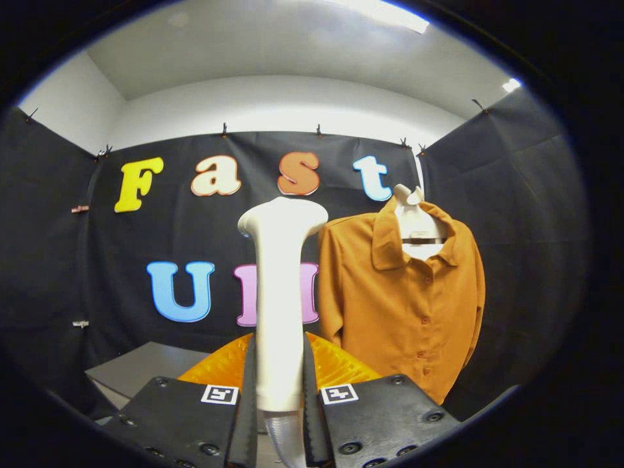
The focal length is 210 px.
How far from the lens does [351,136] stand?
3.825 ft

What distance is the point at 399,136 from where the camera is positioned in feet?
4.112

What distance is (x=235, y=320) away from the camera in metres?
0.819

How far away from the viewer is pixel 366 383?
65mm

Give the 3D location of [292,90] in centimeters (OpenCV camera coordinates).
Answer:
(-8.4, -114.8, 115.9)

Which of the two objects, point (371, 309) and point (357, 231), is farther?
point (357, 231)

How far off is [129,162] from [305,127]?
1055 millimetres

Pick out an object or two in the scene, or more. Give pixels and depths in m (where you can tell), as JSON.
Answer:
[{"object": "ceiling lamp", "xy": [381, 12]}, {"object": "white garment steamer", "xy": [280, 292], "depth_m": 0.128}, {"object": "orange shirt", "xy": [400, 299], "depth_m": 0.400}, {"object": "black cloth wall", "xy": [36, 260]}]

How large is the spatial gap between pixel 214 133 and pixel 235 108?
0.905 feet

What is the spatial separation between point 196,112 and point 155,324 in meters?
1.401

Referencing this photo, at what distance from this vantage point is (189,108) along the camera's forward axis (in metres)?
0.972

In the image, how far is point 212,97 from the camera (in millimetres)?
1021

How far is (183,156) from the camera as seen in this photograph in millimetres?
889

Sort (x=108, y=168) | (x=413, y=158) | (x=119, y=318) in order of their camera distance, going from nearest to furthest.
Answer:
(x=119, y=318) < (x=108, y=168) < (x=413, y=158)

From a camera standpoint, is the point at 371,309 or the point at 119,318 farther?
the point at 119,318

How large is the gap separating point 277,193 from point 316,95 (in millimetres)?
928

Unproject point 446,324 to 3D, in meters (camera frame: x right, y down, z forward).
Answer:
(0.332, 0.236, 0.392)

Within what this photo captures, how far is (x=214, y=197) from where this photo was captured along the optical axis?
0.899 meters
